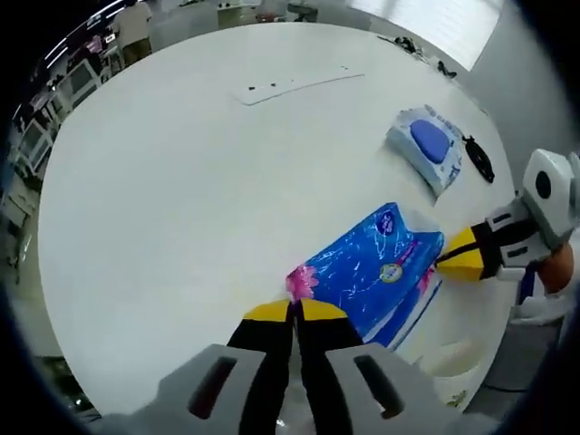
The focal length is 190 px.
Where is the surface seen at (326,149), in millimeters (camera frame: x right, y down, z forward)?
(33, -71, 195)

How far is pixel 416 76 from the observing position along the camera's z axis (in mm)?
435

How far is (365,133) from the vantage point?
21.8 centimetres

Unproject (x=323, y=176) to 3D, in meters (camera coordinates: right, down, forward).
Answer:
(0.027, -0.038, 0.180)

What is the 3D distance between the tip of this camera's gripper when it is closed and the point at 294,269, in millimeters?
19

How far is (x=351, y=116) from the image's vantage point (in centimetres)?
23.0

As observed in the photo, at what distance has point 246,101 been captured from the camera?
0.21m

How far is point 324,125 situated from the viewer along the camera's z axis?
21.1 cm

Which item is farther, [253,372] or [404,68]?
[404,68]

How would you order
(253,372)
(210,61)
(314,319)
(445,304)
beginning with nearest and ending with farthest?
(253,372), (314,319), (445,304), (210,61)

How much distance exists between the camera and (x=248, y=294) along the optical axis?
129 millimetres

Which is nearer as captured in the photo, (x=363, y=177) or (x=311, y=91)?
(x=363, y=177)

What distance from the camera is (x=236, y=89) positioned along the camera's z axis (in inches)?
8.88

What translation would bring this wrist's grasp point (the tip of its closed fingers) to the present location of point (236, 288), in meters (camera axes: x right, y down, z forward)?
(-0.041, 0.004, 0.005)

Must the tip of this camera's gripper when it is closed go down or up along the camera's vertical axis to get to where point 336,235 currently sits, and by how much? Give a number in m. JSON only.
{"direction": "up", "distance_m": 0.034}

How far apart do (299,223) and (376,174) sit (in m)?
0.10

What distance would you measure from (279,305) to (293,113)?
8.28 inches

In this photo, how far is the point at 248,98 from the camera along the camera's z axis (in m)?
0.22

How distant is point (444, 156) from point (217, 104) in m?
0.34

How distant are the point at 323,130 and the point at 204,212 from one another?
0.519ft

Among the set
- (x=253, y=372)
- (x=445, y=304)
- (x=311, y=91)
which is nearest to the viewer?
(x=253, y=372)

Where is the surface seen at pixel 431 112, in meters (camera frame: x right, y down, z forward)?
(0.266, -0.201, 0.263)

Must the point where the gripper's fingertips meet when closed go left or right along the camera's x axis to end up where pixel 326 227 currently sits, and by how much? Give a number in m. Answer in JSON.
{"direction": "right", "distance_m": 0.028}

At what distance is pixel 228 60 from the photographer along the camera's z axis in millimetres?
274

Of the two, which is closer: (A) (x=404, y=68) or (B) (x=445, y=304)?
(B) (x=445, y=304)

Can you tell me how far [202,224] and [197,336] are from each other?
0.09m

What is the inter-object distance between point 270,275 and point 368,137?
0.20m
